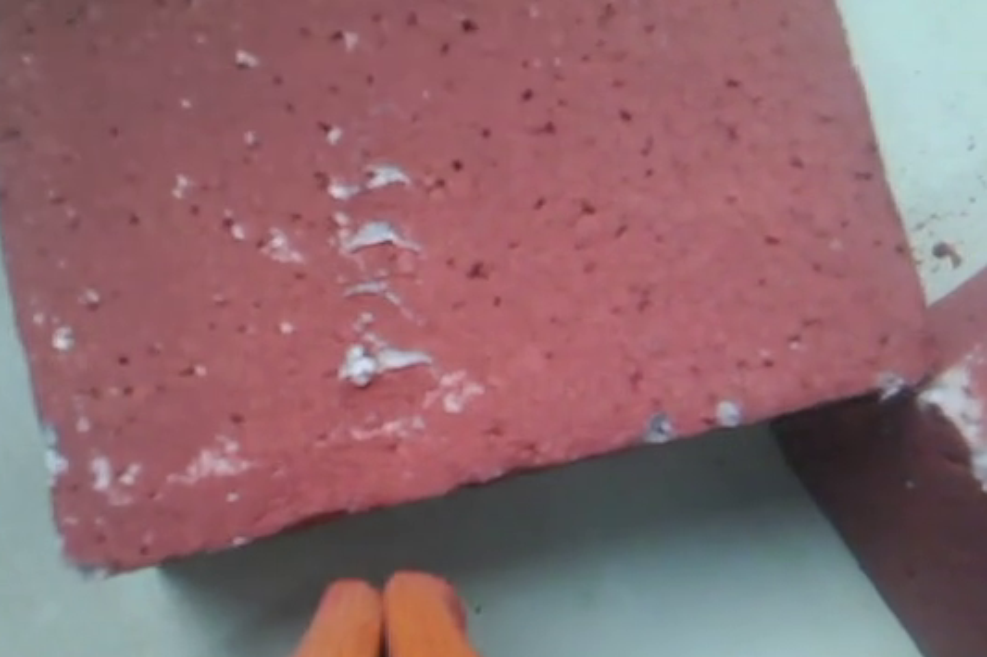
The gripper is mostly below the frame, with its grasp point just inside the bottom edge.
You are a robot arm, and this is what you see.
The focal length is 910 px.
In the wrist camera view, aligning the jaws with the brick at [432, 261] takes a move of 1 cm to the right and 5 cm up.
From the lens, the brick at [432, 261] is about 12 cm away.
